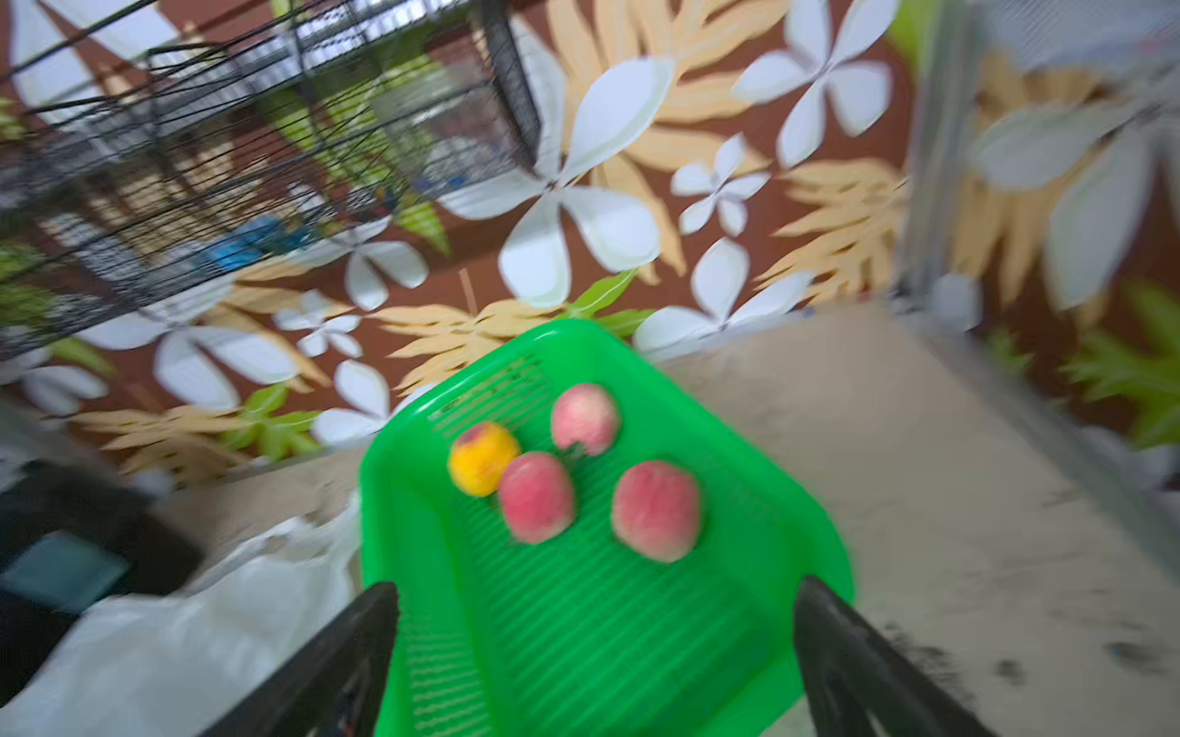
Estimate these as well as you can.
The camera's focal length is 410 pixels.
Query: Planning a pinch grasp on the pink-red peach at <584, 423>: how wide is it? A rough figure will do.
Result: 3 inches.
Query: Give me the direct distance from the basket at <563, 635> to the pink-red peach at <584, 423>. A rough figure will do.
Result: 6 inches.
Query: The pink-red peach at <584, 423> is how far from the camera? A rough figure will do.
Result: 16 inches.
